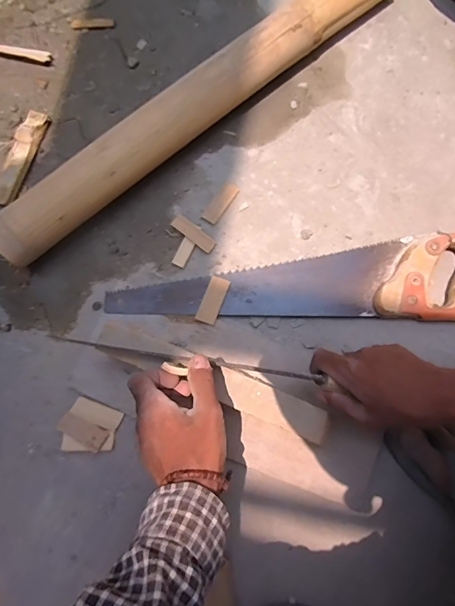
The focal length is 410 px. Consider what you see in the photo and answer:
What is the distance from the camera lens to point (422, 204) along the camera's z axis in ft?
1.839

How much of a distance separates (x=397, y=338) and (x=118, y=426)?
371 millimetres

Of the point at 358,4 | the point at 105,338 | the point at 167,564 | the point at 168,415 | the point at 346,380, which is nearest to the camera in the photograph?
the point at 167,564

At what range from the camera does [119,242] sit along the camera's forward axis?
0.574m

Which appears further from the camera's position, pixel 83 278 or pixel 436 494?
pixel 83 278

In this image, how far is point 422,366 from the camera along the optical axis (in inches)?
15.25

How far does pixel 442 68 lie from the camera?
0.603 metres

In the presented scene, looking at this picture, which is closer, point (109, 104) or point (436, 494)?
point (436, 494)

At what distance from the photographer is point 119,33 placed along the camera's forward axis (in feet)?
2.103

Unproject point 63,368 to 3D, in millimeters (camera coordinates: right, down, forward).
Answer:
(-206, 84, 523)

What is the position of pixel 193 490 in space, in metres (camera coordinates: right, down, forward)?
(-0.025, 0.144, 0.310)

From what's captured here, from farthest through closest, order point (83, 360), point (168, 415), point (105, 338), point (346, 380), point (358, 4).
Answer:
point (358, 4), point (83, 360), point (105, 338), point (346, 380), point (168, 415)

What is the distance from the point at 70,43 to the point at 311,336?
561mm

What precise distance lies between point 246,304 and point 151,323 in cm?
12.4

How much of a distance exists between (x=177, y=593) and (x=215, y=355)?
11.27 inches

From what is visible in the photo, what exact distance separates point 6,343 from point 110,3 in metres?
0.534

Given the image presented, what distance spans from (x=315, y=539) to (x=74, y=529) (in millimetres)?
285

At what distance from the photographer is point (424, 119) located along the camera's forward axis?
1.958ft

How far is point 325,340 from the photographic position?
52.3 centimetres

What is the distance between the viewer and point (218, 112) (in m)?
0.567

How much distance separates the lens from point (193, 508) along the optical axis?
297 mm

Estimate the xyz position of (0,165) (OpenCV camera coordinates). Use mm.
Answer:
(-315, -191, 593)
